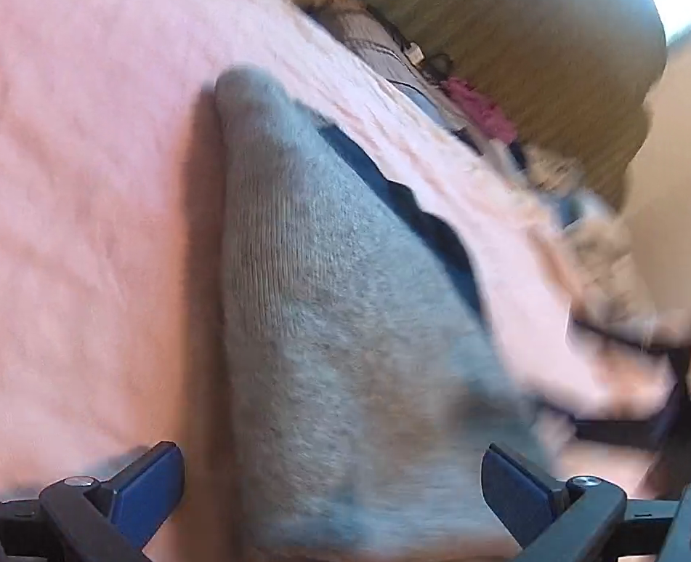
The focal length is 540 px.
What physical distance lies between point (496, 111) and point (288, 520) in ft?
5.483

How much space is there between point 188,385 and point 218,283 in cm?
5.1

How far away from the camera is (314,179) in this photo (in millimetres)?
226

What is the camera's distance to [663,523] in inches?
3.13

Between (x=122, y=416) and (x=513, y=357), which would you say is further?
(x=513, y=357)

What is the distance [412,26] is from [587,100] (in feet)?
2.396

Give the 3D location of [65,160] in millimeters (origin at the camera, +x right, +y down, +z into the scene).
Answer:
(-100, -45, 174)

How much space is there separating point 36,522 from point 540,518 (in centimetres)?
9.7

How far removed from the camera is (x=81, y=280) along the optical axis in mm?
152

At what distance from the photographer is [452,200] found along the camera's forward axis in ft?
1.856

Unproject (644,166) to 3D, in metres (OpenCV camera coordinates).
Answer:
(1.285, -0.512, 2.066)

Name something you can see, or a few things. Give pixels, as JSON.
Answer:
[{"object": "grey garment", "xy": [341, 346]}]

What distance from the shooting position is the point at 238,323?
170mm

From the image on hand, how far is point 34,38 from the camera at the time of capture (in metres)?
0.198

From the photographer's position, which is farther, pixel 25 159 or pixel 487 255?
pixel 487 255

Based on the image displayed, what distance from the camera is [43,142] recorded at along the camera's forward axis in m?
0.170

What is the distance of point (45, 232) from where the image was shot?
0.150m

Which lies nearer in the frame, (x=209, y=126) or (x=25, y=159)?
(x=25, y=159)
